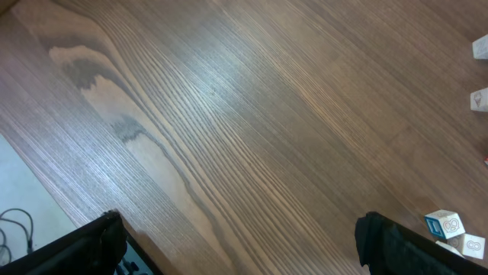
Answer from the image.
Q1. How far ahead of the fingertips, along the approach axis, is the blue-marked cube seen at 444,224 in centimetres? No need to be exact. Number only.
A1. 20

Q2. Which side would I find the blue-marked cube seen at 444,224 on relative to my fingers, left or right?
A2. right

